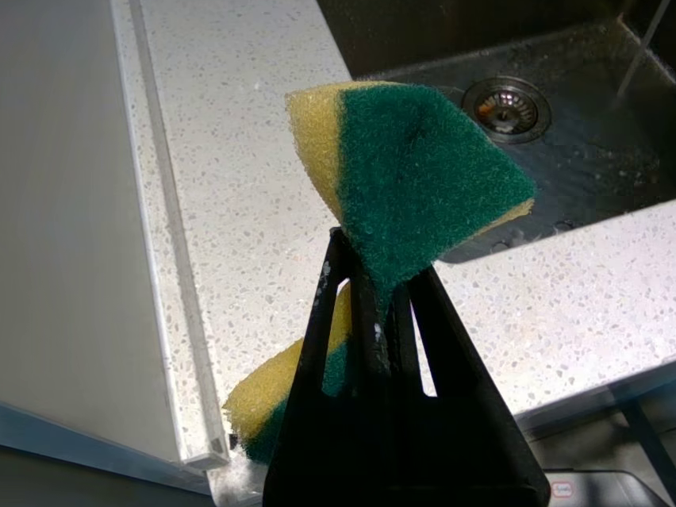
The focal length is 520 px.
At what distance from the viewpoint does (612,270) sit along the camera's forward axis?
12.95 inches

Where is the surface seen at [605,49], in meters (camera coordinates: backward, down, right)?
(-0.684, -0.265, 0.347)

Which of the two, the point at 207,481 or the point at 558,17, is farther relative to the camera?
the point at 558,17

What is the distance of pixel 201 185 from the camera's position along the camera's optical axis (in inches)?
13.25

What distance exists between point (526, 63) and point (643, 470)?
0.695m

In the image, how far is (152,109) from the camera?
35.4cm

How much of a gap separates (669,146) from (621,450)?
553mm

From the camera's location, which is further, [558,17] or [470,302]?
[558,17]

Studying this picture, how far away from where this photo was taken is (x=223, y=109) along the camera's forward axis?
0.360 m

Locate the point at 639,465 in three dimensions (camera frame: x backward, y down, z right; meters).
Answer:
(-0.880, 0.358, 0.508)

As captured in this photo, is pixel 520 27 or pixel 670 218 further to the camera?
pixel 520 27

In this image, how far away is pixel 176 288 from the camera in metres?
0.297

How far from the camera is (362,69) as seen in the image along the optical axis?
66.4 centimetres

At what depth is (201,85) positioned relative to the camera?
0.368 meters

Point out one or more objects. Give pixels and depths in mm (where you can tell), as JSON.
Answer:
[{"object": "green-and-yellow sponge", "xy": [409, 174]}, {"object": "raised ledge", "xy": [170, 228], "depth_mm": 309}]

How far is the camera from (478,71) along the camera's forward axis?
0.677 metres

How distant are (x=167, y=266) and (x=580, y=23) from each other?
2.152 ft

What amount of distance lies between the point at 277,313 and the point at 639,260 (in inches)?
9.04
